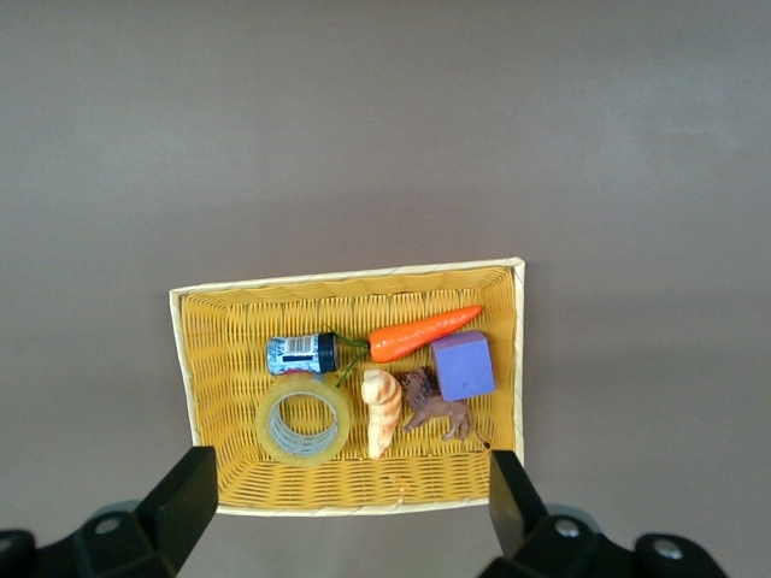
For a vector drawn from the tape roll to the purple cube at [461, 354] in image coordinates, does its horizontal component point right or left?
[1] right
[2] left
1
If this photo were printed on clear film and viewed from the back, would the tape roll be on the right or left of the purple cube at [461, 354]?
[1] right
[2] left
1
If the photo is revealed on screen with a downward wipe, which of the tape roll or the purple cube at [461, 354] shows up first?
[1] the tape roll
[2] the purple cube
2
